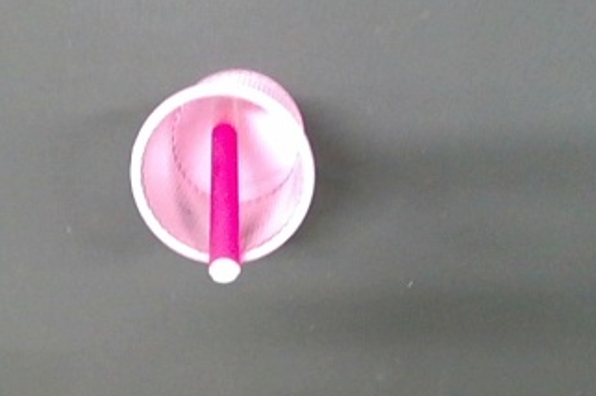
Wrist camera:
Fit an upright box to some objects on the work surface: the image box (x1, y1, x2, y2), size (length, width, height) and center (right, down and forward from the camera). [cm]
pink cup: [131, 70, 315, 283], [8.9, 8.8, 11.2], [-3.8, -2.0, 39.3] cm

